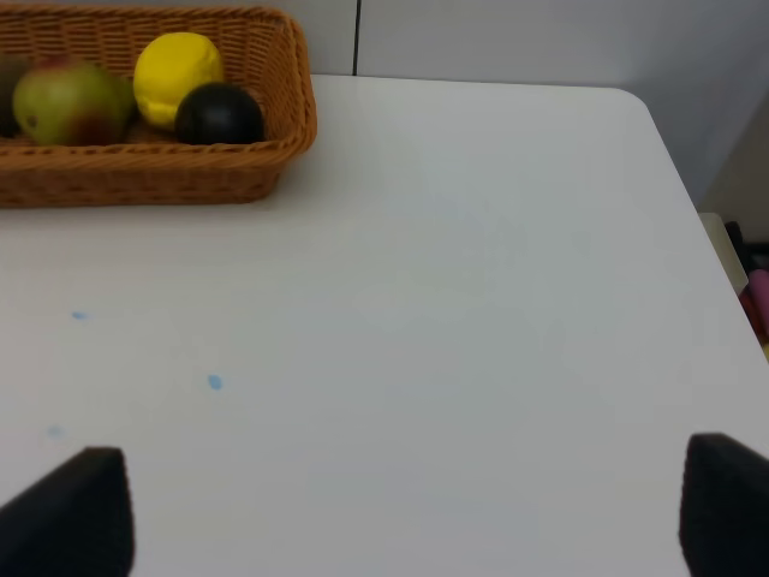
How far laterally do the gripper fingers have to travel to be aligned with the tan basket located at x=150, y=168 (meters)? Left: 0.156 m.
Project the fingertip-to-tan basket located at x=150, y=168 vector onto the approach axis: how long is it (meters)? Roughly 0.375 m.
